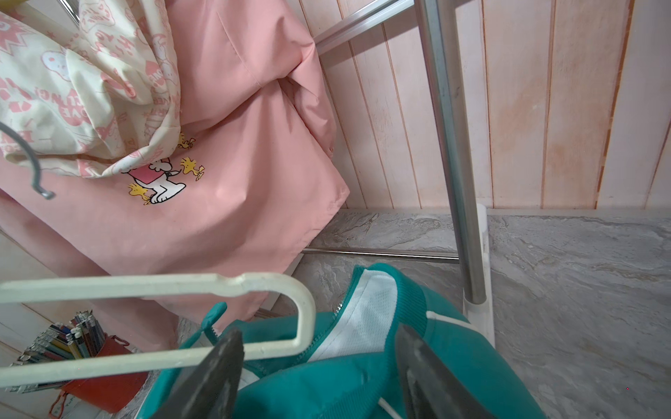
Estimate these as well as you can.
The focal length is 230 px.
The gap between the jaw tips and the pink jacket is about twenty-nine centimetres.
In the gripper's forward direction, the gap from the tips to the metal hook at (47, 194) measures eighteen centimetres.
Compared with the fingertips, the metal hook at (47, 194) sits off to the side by thirty-one centimetres left.
